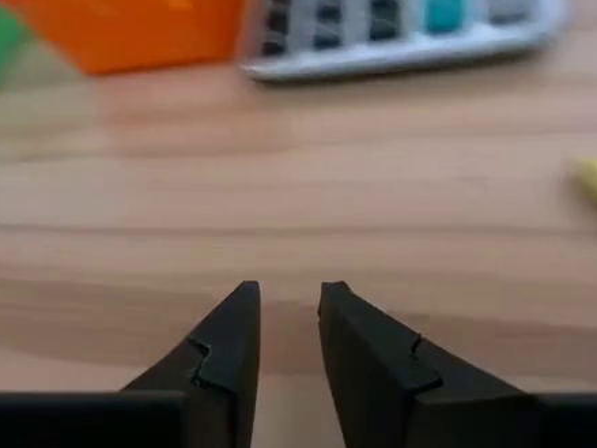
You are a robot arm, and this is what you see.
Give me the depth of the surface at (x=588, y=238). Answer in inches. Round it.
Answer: Looks like 5 inches.
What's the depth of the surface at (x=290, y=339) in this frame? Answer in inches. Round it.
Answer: I'd estimate 5 inches.
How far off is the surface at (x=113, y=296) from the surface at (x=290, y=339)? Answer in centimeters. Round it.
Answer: I'd say 7 centimeters.
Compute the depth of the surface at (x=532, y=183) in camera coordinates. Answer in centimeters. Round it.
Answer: About 14 centimeters from the camera.
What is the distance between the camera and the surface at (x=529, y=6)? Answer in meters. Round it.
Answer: I'd estimate 0.16 meters.
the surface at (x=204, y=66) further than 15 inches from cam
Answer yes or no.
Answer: no
